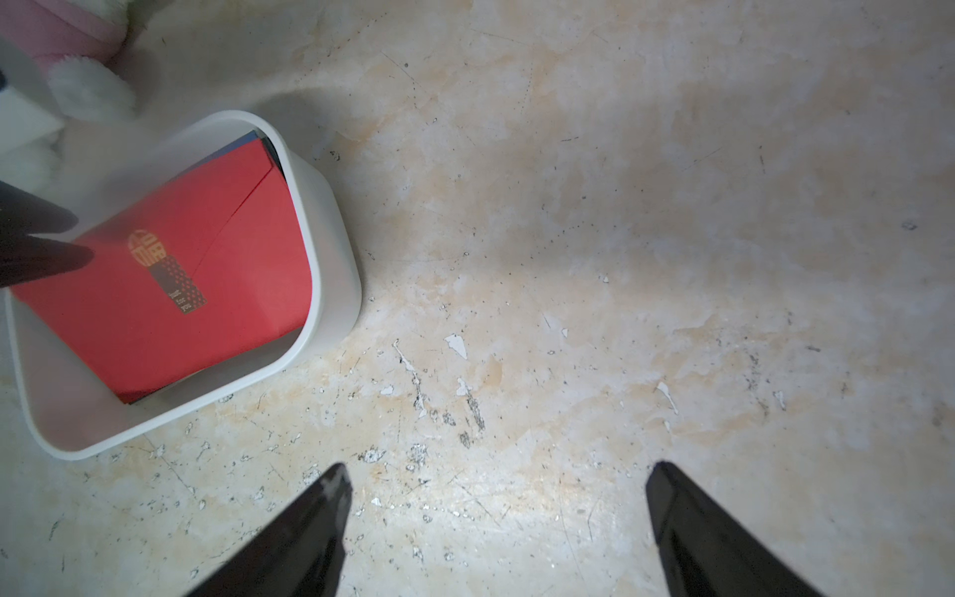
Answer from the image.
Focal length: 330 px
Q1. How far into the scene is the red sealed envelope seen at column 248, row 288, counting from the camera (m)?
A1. 0.224

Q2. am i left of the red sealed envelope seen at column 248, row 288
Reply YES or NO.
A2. NO

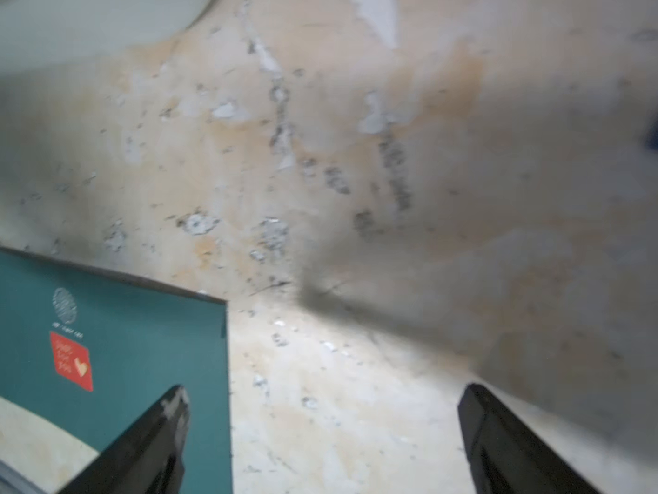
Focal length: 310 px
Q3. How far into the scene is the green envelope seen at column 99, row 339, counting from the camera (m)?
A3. 0.174

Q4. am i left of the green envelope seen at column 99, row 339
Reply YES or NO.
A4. NO

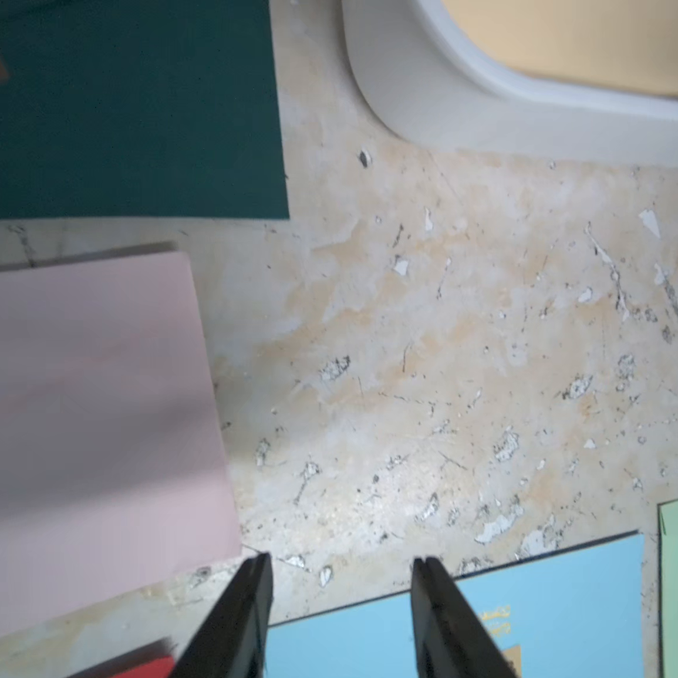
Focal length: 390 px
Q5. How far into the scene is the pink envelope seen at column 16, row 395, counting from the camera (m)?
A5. 0.135

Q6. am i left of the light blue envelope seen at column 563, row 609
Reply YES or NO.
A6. YES

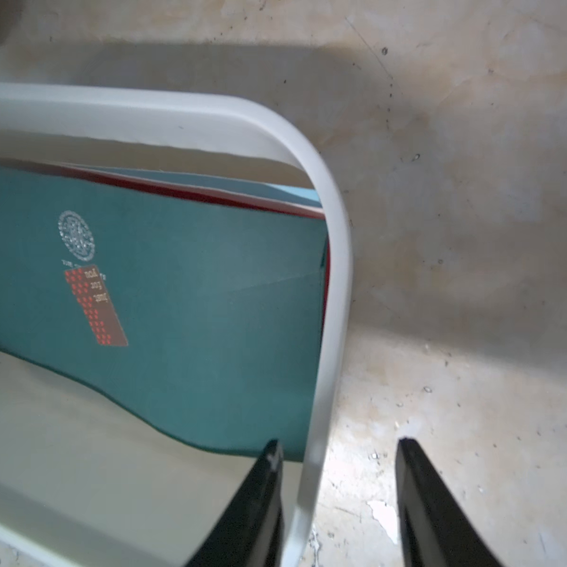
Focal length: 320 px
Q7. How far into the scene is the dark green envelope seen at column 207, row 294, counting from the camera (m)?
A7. 0.128

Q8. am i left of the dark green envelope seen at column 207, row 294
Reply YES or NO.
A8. NO

